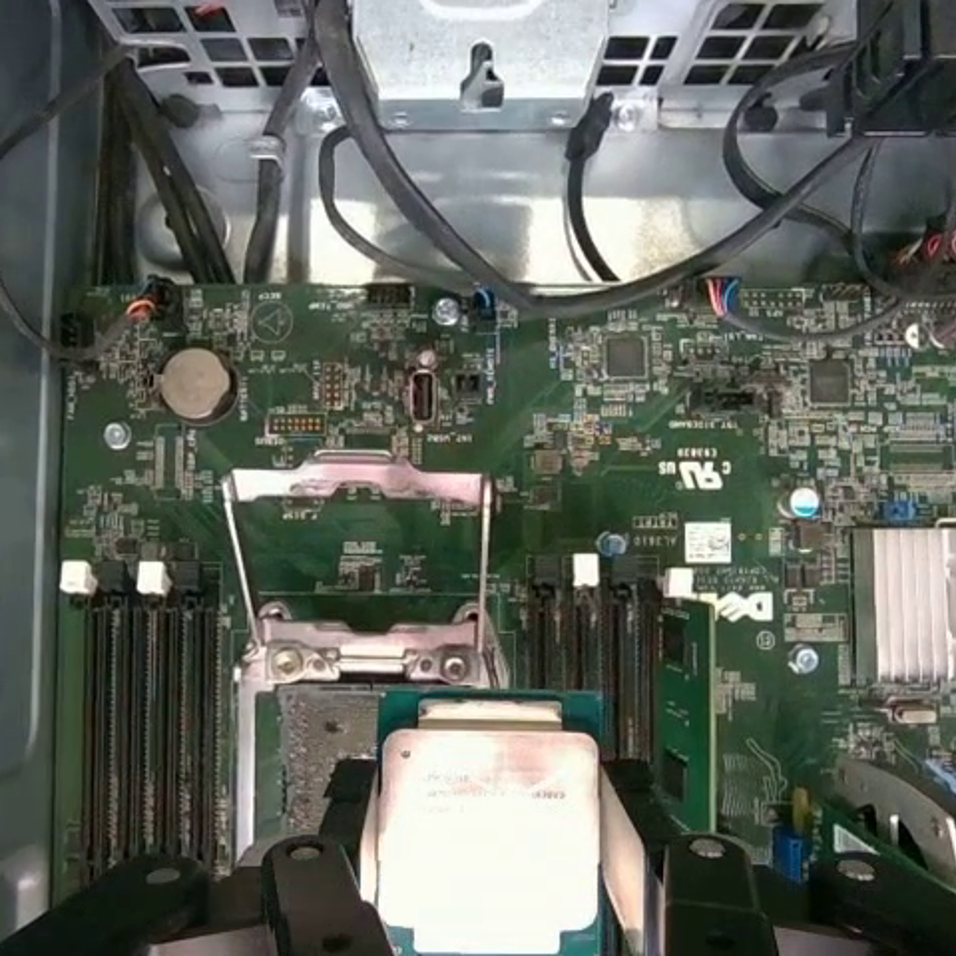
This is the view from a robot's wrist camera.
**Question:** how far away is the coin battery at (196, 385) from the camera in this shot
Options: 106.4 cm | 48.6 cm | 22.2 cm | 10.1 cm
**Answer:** 22.2 cm

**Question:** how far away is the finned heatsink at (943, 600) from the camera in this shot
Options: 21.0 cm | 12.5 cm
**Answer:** 21.0 cm

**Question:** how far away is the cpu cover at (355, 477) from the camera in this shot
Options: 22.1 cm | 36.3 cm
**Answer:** 22.1 cm

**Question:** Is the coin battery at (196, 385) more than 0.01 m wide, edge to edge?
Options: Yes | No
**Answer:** Yes

